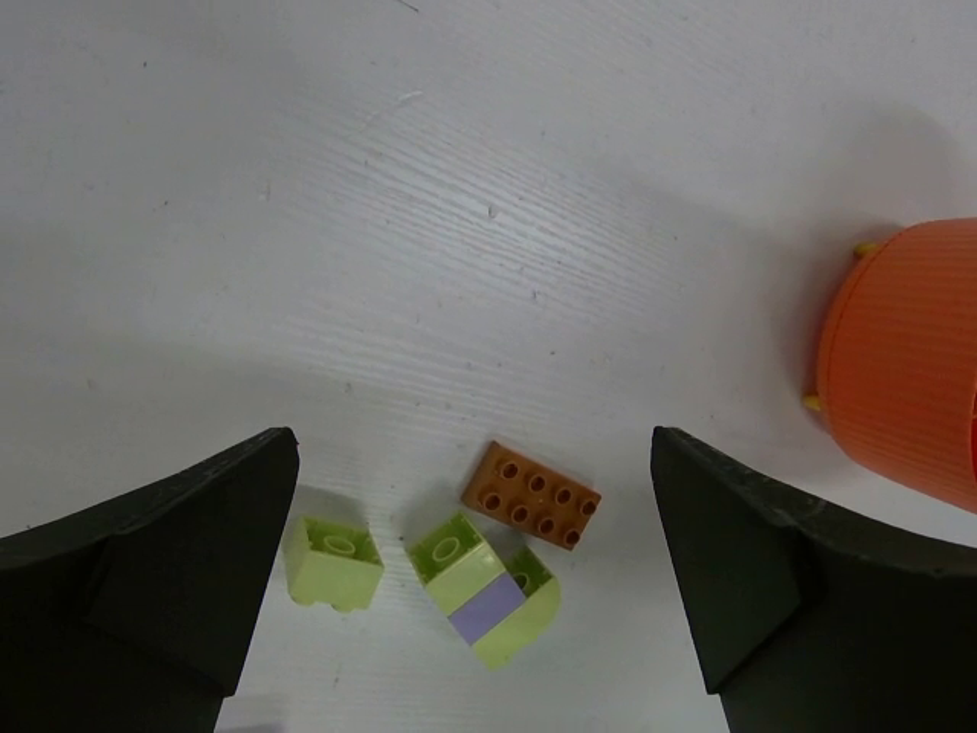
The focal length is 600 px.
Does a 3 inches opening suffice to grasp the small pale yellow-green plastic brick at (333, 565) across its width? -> yes
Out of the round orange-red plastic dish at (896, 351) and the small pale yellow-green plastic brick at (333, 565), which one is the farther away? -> round orange-red plastic dish
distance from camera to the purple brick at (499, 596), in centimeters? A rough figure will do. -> 26
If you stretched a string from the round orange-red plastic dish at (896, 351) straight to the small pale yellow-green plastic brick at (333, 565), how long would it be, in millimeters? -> 269
